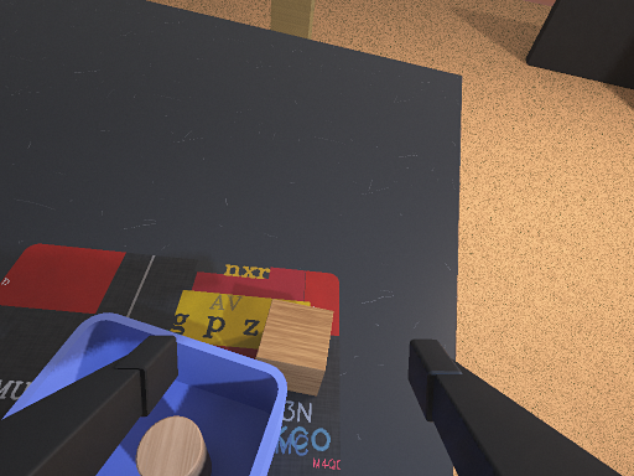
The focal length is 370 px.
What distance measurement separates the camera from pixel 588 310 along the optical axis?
44.02 inches

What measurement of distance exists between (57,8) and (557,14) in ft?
8.562

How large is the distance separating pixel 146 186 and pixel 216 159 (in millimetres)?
82

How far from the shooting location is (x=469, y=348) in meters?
0.983

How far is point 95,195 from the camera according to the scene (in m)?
0.362

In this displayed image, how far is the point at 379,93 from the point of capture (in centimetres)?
58.0

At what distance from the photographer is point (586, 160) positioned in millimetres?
1708

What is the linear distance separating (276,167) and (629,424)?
106.7 cm

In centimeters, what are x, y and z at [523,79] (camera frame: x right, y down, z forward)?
(125.0, -95.7, 225.9)

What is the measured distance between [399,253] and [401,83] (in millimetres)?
375

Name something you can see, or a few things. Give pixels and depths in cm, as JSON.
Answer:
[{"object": "bin", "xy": [198, 394], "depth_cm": 24.8}, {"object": "cylinder", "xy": [173, 450], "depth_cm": 17.8}, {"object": "cube", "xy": [297, 343], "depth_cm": 23.7}]

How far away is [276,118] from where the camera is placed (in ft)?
1.627

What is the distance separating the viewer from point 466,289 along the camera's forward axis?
3.660 feet

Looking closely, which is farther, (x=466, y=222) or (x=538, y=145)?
(x=538, y=145)

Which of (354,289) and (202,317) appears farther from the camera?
(354,289)

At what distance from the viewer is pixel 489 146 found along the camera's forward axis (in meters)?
1.686

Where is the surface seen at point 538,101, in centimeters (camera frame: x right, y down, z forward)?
(123.4, -76.4, 208.1)

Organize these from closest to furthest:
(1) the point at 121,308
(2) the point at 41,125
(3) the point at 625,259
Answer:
(1) the point at 121,308
(2) the point at 41,125
(3) the point at 625,259
